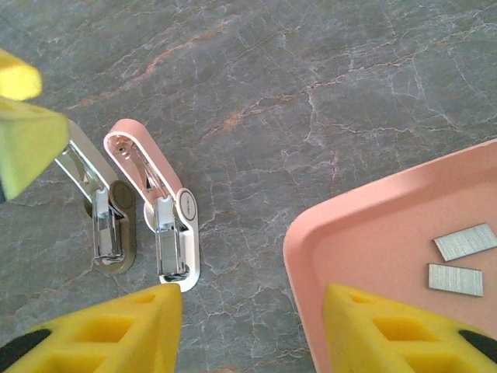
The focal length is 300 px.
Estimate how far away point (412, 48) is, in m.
0.20
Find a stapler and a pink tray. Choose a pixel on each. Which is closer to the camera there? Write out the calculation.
Stapler: at (169, 209), depth ≈ 20.1 cm
Pink tray: at (365, 240), depth ≈ 17.3 cm
Compare the depths: 17.3 < 20.1
Closer: pink tray
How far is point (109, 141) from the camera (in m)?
0.17
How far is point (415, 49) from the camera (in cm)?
20.4
